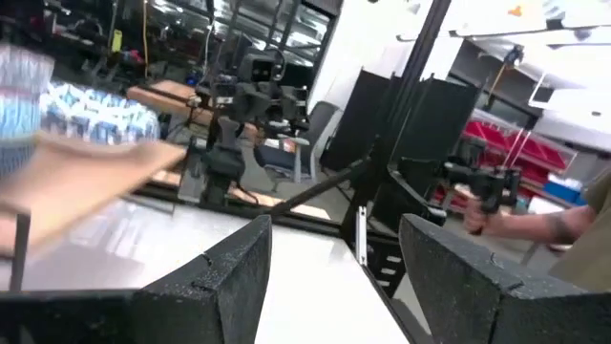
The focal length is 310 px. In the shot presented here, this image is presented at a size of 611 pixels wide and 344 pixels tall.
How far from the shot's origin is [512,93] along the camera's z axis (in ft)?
15.129

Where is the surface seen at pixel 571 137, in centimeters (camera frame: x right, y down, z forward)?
(361.5, -52.8, 420.1)

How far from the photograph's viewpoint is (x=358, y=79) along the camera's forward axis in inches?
202.21

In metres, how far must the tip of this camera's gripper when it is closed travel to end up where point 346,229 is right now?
0.768

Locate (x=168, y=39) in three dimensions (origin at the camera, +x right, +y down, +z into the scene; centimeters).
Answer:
(-189.5, -184.0, 415.7)

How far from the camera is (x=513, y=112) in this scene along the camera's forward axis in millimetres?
4611

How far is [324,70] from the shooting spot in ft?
17.668

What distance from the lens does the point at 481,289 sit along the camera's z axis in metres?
0.064

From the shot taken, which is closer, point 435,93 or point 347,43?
point 435,93

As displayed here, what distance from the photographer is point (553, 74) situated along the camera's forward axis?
4257 mm

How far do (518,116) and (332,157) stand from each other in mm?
2886

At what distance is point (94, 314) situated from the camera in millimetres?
35

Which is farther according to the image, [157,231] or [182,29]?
[182,29]

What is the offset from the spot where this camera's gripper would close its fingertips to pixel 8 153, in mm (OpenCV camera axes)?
(-283, -39, 168)

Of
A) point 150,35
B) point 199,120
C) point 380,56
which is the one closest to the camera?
point 199,120

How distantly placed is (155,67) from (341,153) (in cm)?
304.0

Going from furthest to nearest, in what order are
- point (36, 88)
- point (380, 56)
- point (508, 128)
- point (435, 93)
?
point (380, 56) > point (508, 128) > point (435, 93) > point (36, 88)

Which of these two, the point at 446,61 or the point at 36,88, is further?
the point at 446,61

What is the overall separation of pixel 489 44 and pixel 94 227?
5.468 m

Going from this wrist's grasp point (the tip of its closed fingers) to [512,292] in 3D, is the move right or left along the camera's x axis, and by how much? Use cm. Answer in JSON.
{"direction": "right", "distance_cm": 2.8}

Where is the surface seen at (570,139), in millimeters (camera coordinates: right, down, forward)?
(3611, -503, 4211)

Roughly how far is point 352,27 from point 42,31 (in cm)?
432.0

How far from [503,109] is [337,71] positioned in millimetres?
2674

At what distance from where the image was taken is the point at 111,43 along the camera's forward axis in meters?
3.917

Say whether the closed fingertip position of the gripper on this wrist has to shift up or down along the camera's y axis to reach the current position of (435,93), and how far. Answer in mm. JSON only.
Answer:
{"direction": "up", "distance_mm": 903}

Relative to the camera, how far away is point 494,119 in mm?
4551

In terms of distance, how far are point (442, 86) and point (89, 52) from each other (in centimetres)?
431.3
